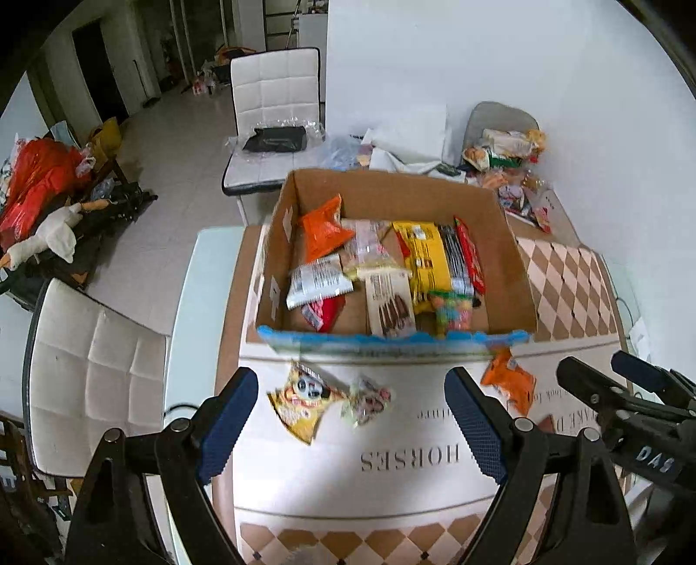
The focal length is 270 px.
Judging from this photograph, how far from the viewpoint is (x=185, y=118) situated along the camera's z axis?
1.927 m

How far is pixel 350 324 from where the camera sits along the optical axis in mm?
369

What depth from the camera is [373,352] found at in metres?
0.320

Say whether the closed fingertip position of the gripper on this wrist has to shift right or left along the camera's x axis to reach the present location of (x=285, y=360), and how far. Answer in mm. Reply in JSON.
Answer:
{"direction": "left", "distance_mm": 87}

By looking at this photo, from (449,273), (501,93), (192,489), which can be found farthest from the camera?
(501,93)

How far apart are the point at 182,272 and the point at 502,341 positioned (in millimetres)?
1392

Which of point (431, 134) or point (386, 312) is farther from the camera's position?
point (431, 134)

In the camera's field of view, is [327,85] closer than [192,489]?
No

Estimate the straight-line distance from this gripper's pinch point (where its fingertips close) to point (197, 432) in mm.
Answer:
81

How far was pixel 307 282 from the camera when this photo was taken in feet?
1.095

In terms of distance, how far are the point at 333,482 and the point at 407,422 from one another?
127 millimetres

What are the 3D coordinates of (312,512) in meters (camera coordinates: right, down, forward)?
(-0.049, 0.282, 0.261)

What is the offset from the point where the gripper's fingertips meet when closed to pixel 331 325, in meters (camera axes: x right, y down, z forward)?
(-0.024, 0.006, 0.224)

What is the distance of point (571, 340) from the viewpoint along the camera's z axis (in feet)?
1.258

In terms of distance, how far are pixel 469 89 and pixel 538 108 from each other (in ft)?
1.104

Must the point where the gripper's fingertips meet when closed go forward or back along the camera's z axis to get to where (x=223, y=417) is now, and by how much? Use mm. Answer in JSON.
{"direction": "back", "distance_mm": 54}

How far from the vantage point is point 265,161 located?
94.0 centimetres

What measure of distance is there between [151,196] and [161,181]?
0.668 feet

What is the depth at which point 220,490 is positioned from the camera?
0.259m

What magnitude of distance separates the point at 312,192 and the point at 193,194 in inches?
58.25

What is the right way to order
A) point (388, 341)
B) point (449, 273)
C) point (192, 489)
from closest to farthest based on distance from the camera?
1. point (192, 489)
2. point (388, 341)
3. point (449, 273)

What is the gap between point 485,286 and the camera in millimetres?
400

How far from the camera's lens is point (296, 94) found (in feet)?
2.983

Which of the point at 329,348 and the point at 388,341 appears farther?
the point at 329,348

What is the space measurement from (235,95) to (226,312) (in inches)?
41.87

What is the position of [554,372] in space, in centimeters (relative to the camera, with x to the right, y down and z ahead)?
(36.2, 13.6, 35.7)

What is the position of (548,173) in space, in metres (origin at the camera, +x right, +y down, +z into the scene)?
(0.869, -0.534, 0.842)
